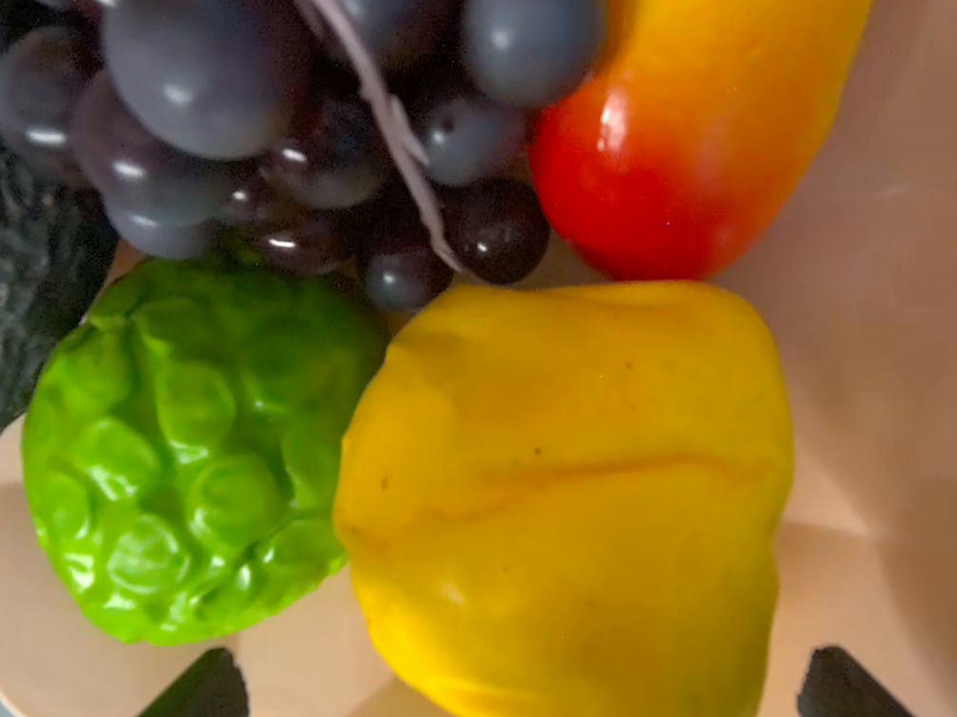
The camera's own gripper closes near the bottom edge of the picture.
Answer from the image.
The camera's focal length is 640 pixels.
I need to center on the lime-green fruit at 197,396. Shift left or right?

Left

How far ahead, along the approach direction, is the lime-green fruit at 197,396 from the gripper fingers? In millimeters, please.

21 mm

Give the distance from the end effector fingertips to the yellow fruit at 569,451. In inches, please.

1.5 in

